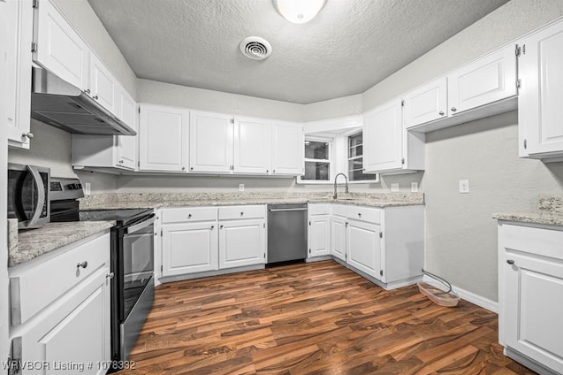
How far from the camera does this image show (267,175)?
3382 mm

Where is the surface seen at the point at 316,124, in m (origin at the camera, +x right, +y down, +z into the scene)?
(0.57, -1.01, 3.55)

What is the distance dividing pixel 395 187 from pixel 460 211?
0.79m

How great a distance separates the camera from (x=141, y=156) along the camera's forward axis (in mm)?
2706

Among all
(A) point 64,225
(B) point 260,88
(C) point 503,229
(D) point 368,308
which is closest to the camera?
(A) point 64,225

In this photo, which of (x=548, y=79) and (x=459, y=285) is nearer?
(x=548, y=79)

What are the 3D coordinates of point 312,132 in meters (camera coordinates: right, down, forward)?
(0.50, -0.89, 3.56)

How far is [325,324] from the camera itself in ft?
5.71

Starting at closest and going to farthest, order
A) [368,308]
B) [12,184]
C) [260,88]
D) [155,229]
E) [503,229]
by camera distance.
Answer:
[12,184], [503,229], [368,308], [155,229], [260,88]

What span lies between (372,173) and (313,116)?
53.0 inches

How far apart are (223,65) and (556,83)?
2.75 metres

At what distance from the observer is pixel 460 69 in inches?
76.2

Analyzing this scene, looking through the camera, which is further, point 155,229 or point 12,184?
point 155,229

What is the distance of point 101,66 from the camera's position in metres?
1.81

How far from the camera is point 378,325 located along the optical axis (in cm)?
172

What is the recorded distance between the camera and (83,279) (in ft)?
3.31

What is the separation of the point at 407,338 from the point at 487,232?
47.5 inches

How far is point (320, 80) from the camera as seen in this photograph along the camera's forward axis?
9.65 feet

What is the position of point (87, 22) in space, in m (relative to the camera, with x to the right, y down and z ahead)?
(-1.48, -1.26, 1.69)

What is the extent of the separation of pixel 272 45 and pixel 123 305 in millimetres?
2441

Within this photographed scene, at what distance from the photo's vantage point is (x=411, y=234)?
8.04 ft

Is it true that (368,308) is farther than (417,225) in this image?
No

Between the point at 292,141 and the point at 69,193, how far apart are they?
2.68m
